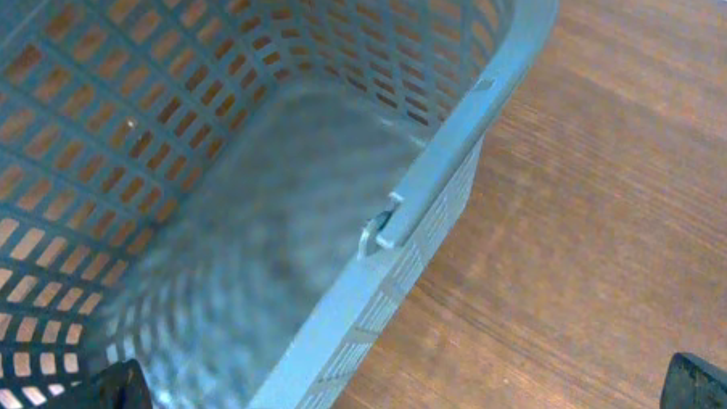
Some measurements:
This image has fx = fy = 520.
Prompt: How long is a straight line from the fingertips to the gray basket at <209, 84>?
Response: 429 millimeters

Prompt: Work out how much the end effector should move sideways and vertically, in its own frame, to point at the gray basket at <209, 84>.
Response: left by 178 millimeters; down by 38 millimeters

